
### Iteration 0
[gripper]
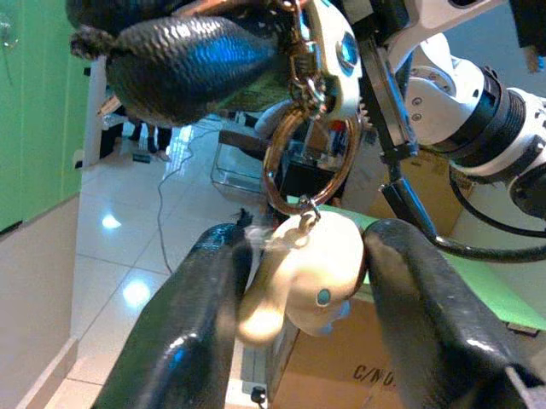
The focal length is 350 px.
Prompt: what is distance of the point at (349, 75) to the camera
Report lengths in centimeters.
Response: 7.1 cm.

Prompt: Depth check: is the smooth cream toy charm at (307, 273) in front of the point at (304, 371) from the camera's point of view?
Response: Yes.


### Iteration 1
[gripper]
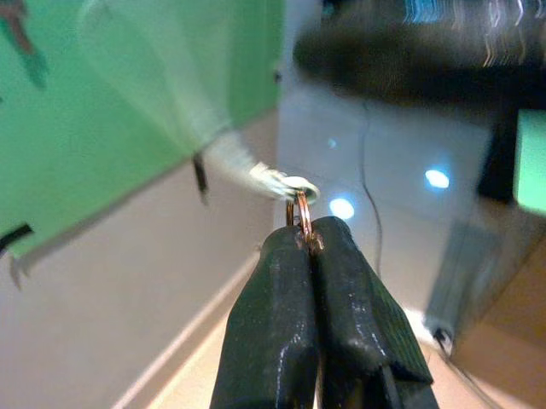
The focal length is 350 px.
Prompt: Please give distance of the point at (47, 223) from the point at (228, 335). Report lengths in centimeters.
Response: 44.0 cm.

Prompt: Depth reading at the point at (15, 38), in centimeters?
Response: 32.0 cm.


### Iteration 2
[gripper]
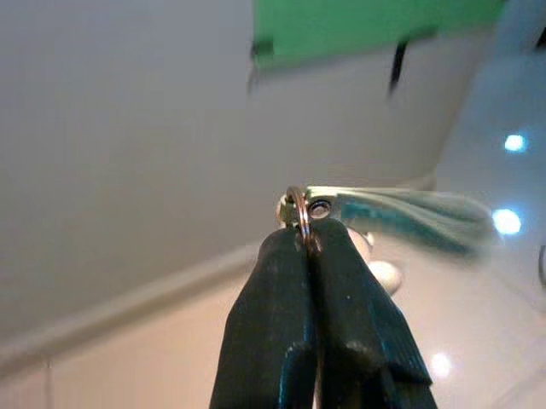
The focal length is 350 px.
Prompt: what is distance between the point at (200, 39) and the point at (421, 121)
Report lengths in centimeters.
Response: 59.3 cm.

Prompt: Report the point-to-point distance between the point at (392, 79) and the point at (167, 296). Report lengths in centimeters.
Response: 70.4 cm.

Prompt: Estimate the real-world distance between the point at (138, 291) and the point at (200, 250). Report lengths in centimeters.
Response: 16.7 cm.

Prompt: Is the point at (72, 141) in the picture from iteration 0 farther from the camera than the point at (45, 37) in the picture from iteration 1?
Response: Yes.

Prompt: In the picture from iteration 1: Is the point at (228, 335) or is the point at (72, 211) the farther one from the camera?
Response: The point at (72, 211).

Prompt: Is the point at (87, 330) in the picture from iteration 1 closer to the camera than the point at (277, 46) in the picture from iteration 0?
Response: No.

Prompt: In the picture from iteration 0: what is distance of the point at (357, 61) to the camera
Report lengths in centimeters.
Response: 7.3 cm.

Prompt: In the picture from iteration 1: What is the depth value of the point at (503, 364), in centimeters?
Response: 81.3 cm.

